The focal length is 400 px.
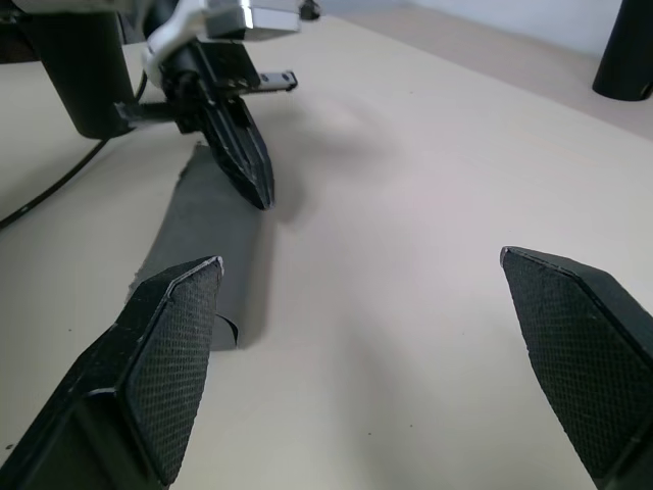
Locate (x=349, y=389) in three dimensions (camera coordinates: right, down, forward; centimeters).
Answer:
(1.3, 7.0, 19.5)

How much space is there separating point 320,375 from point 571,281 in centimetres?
14.8

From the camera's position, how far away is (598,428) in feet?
0.217

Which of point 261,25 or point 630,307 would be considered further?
point 261,25

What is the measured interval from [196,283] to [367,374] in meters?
0.138

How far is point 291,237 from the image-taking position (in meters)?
0.278

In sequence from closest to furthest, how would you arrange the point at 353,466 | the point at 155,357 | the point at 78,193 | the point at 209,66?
the point at 155,357, the point at 353,466, the point at 209,66, the point at 78,193

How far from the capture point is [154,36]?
0.246 m

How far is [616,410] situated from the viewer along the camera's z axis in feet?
0.204

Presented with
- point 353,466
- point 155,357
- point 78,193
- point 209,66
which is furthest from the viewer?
point 78,193

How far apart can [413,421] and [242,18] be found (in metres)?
0.216

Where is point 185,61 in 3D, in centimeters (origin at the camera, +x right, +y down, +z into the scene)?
(-8.3, -11.2, 24.2)

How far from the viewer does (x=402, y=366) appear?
0.202 metres

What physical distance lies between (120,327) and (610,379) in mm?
79

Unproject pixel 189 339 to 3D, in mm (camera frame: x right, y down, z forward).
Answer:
(-26, 18, 78)

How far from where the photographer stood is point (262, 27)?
8.45 inches

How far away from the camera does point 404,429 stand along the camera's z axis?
17.8 centimetres

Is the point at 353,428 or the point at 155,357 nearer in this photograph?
the point at 155,357

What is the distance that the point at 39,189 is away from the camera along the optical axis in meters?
0.337

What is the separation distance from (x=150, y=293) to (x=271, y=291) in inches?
6.71

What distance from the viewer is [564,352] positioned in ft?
0.247

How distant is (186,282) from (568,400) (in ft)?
0.249

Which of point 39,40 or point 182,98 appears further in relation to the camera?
point 39,40
